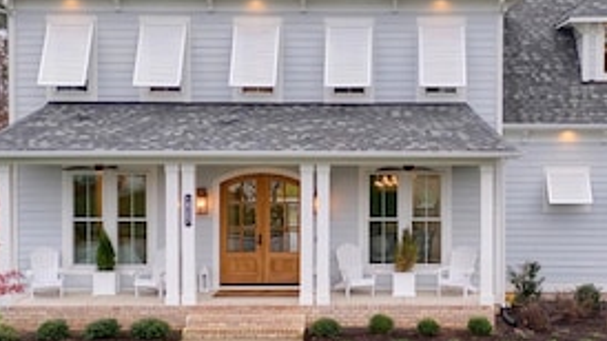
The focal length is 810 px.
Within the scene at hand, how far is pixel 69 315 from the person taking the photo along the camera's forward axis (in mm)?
15591

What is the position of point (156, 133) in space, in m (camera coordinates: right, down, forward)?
(-2.76, -0.69, 16.02)

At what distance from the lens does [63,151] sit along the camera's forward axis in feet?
50.8

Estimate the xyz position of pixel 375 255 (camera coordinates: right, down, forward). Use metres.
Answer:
(1.52, 1.78, 16.80)

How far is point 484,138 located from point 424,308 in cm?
346

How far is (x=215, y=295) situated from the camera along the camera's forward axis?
1633 cm

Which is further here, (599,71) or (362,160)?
(599,71)

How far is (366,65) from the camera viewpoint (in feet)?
54.9

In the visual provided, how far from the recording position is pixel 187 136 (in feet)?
52.0

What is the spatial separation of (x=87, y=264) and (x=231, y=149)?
13.9 ft

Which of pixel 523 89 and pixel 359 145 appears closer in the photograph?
pixel 359 145

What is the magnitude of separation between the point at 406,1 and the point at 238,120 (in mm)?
4284

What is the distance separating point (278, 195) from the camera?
16.9 m

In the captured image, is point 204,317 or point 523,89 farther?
point 523,89

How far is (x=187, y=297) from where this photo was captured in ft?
51.1

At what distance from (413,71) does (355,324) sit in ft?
18.1

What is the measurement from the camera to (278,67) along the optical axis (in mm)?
17059

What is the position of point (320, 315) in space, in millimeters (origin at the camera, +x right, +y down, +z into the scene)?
(331, 2706, 15083)

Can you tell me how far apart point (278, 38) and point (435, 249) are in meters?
5.47

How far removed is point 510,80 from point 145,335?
31.9 feet

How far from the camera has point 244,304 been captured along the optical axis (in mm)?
15532
